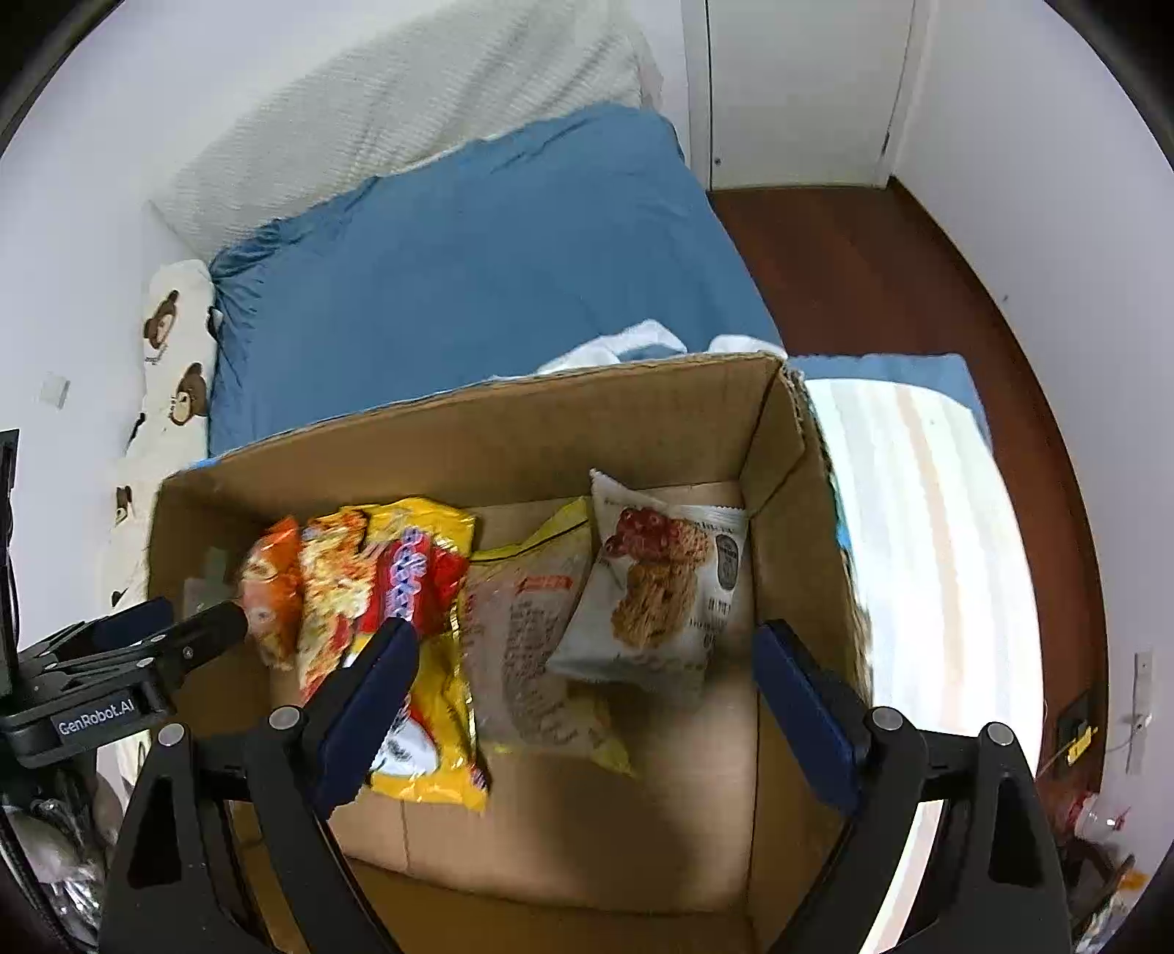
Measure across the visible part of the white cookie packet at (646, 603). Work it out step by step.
Physical size ~ 7.5 cm
Edges: (628, 682), (669, 505)
Apparent size = sqrt((669 - 628)**2 + (682 - 505)**2) = 182 px
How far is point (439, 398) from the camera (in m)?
0.143
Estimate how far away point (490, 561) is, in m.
0.212
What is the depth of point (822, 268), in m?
1.208
